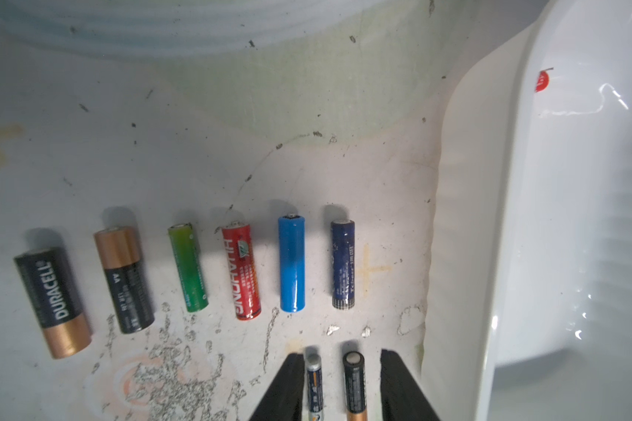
Determine how far the end effector tips are from the thin dark battery @ (313, 367). Answer in inches.

2.7 in

What two moves in the plane normal to the approach direction would put the TCP in line with the red battery @ (237, 233) in inches?

Left: 2.1 in / up: 0.9 in

How far must the end effector travel sideways and vertically to aim directly at the blue battery @ (291, 224) in inches?

Left: 1.0 in / up: 1.0 in

